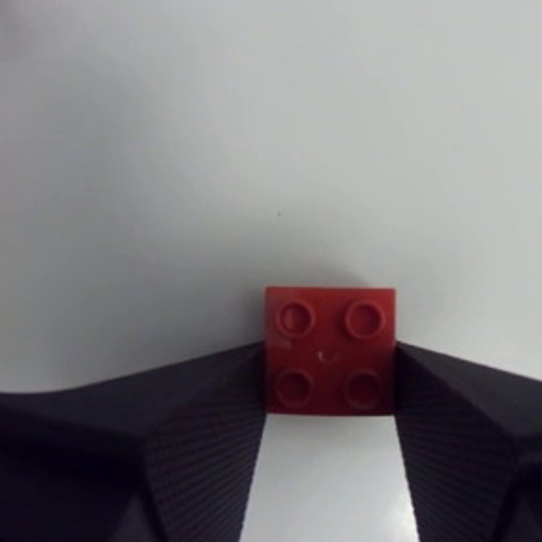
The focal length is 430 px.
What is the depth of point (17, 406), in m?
0.040
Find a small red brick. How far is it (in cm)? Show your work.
Pixel: (329, 329)
Opposite edges: (329, 287), (329, 415)
Span in the image = 415 − 287 = 128 px
Physical span ≈ 3.2 cm
Distance = focal length × physical span ÷ span in the image = 430 × 3.2 ÷ 128 = 10.8 cm
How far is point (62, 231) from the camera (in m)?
0.116
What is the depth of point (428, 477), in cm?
6.9
